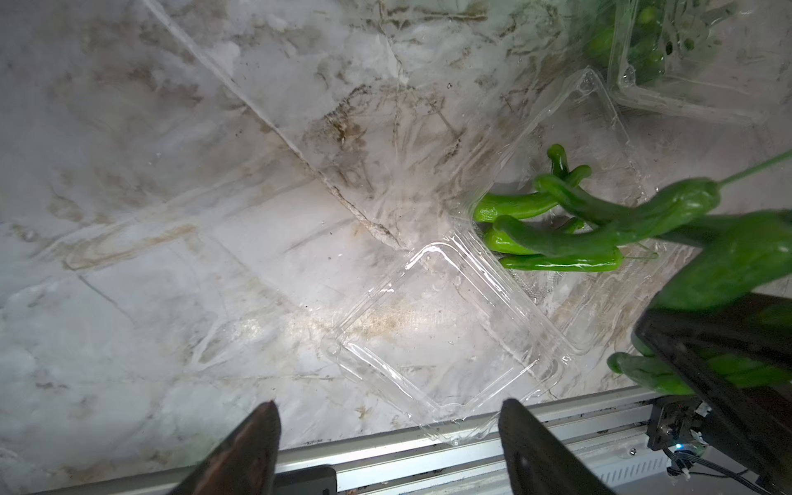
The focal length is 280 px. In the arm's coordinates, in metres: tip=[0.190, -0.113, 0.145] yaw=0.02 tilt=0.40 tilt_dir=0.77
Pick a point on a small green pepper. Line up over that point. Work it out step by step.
Small green pepper: pixel (529, 205)
Spot straight below the gripper: (341, 289)
Error right in the picture: about 0.149 m
Error up in the picture: about 0.061 m
Picture right, in the arm's axes = (cos(yaw), sin(yaw)) = (cos(0.02), sin(0.02)) = (1.000, 0.020)
Picture up, in the arm's axes = (-sin(yaw), cos(yaw)) = (-0.020, 1.000)
Move = error right * picture right + error up * picture up = 0.149 * (1.000, 0.020) + 0.061 * (-0.020, 1.000) = (0.148, 0.064) m
Goal = tip + move = (0.190, -0.113) + (0.148, 0.064) = (0.338, -0.049) m
Distance to move = sqrt(0.148^2 + 0.064^2) = 0.161 m
Lined up already (within 0.02 m)? 0.161 >= 0.02, so no
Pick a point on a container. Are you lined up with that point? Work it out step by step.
Container: pixel (446, 339)
Spot straight below the gripper: (341, 289)
Error right in the picture: about 0.095 m
Error up in the picture: about -0.054 m
Picture right, in the arm's axes = (cos(yaw), sin(yaw)) = (cos(0.02), sin(0.02)) = (1.000, 0.020)
Picture up, in the arm's axes = (-sin(yaw), cos(yaw)) = (-0.020, 1.000)
Move = error right * picture right + error up * picture up = 0.095 * (1.000, 0.020) + (-0.054) * (-0.020, 1.000) = (0.096, -0.052) m
Goal = tip + move = (0.190, -0.113) + (0.096, -0.052) = (0.286, -0.165) m
Distance to move = sqrt(0.096^2 + (-0.052)^2) = 0.109 m
Lined up (within 0.02 m)? 0.109 >= 0.02, so no
